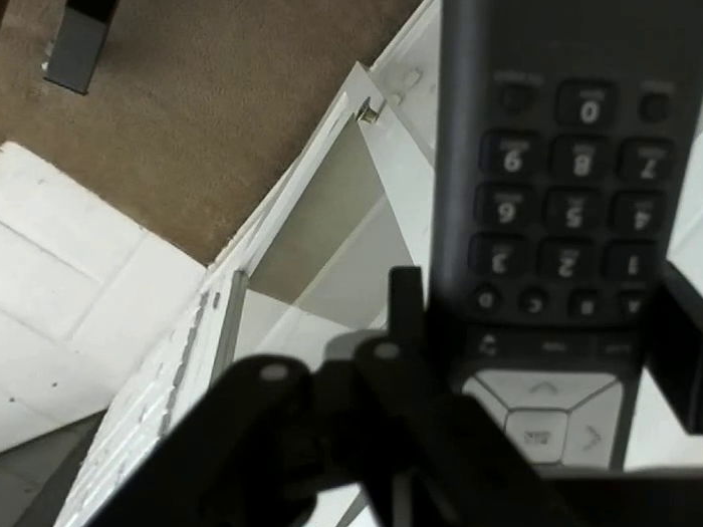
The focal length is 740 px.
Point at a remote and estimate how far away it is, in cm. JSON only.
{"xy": [576, 41], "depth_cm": 12.9}
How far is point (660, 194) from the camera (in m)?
0.14
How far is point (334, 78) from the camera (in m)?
1.47
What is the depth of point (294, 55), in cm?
144.3
